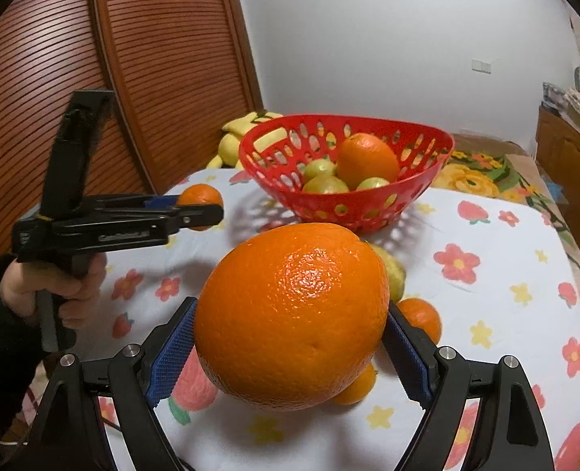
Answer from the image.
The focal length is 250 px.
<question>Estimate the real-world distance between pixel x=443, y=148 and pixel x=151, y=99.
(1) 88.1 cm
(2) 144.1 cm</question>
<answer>(1) 88.1 cm</answer>
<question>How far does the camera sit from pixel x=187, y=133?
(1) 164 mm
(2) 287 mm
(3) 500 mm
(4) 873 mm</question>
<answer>(4) 873 mm</answer>
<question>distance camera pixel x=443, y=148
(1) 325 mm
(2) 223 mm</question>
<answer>(2) 223 mm</answer>
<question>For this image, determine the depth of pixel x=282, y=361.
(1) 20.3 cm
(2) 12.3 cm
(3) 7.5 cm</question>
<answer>(3) 7.5 cm</answer>
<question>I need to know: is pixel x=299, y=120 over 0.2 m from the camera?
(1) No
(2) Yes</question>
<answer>(2) Yes</answer>
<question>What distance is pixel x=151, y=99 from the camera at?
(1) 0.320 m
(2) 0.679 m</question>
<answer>(2) 0.679 m</answer>
